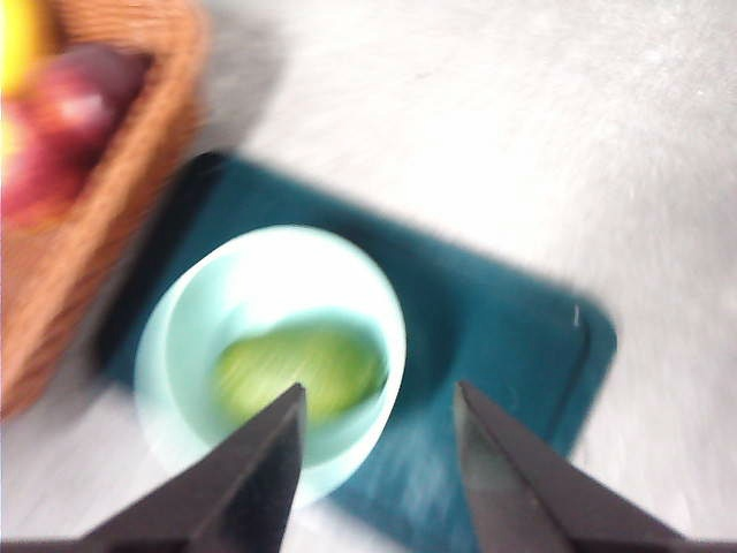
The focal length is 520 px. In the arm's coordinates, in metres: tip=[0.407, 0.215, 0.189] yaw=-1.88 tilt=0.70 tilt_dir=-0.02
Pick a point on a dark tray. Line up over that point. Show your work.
Dark tray: at (487, 325)
Going straight down, the gripper lands at: (446, 418)
Offset right in the picture ~ 0.024 m
Offset up in the picture ~ 0.047 m
Picture right, in the arm's axes = (cos(yaw), sin(yaw)) = (cos(-1.88), sin(-1.88)) = (-0.304, -0.953)
Picture up, in the arm's axes = (-sin(yaw), cos(yaw)) = (0.953, -0.304)
Move = offset right * picture right + offset up * picture up = 0.024 * (-0.304, -0.953) + 0.047 * (0.953, -0.304) = (0.037, -0.037) m
Target = tip + move = (0.407, 0.215) + (0.037, -0.037) = (0.444, 0.178) m
Length of the move = sqrt(0.037**2 + (-0.037)**2) = 0.052 m
Lined up before the move (within 0.02 m)? 0.052 >= 0.02, so no
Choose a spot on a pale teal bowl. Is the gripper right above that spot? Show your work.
Pale teal bowl: at (274, 275)
Going straight down, the gripper lands at: (446, 418)
Offset right in the picture ~ -0.085 m
Offset up in the picture ~ 0.072 m
Picture right, in the arm's axes = (cos(yaw), sin(yaw)) = (cos(-1.88), sin(-1.88)) = (-0.304, -0.953)
Picture up, in the arm's axes = (-sin(yaw), cos(yaw)) = (0.953, -0.304)
Move = offset right * picture right + offset up * picture up = -0.085 * (-0.304, -0.953) + 0.072 * (0.953, -0.304) = (0.094, 0.059) m
Target = tip + move = (0.407, 0.215) + (0.094, 0.059) = (0.501, 0.274) m
Length of the move = sqrt(0.094**2 + 0.059**2) = 0.111 m
Lined up (within 0.02 m)? 0.111 >= 0.02, so no
